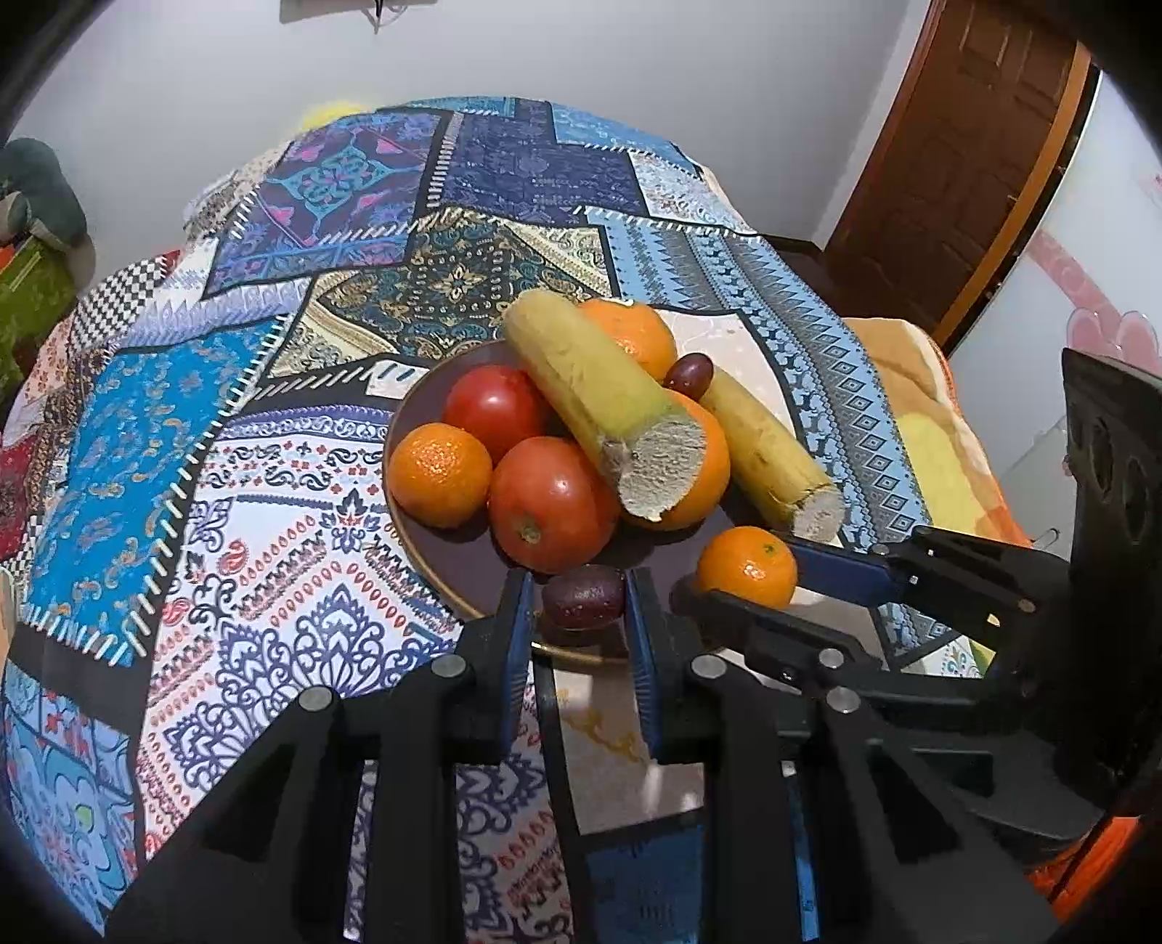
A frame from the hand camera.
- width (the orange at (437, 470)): 1.4 inches
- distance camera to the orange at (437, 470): 5.6 inches
